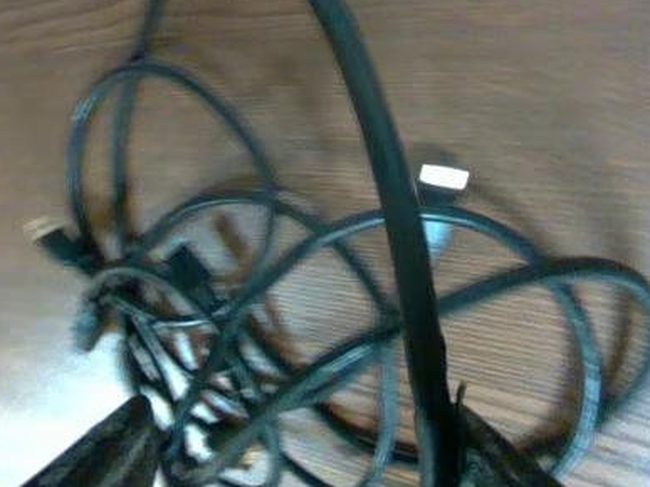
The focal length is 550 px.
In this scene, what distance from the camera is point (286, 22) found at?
7.84 inches

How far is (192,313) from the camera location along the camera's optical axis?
24.6cm

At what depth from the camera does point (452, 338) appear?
206mm

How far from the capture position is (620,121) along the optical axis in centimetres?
16.3

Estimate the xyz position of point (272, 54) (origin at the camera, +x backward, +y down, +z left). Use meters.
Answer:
(-0.205, -0.072, 0.020)

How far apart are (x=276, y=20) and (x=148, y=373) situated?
0.599 feet

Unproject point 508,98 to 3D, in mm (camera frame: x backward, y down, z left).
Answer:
(-174, -46, -58)

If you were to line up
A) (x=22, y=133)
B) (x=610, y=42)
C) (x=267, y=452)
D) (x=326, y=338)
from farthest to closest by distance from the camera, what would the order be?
(x=22, y=133) > (x=267, y=452) > (x=326, y=338) > (x=610, y=42)

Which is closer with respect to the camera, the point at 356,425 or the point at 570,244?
the point at 570,244

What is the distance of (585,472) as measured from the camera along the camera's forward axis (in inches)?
7.77

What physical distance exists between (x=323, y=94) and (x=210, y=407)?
15.7 cm

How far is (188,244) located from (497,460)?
195mm

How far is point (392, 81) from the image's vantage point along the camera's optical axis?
18.8 centimetres

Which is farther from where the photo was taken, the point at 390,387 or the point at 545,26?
the point at 390,387

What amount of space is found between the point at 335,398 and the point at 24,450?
10.46 inches

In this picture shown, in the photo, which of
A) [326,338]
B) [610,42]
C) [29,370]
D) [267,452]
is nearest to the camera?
[610,42]

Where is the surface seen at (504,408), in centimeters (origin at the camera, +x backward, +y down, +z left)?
(-20.4, 6.1, -6.6)

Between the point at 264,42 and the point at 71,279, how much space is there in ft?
0.582

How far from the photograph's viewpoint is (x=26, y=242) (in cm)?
30.5

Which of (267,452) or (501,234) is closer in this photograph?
(501,234)

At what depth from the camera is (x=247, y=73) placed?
0.696ft

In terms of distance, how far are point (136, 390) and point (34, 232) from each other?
0.107 metres

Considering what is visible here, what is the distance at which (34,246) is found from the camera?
30.3 centimetres
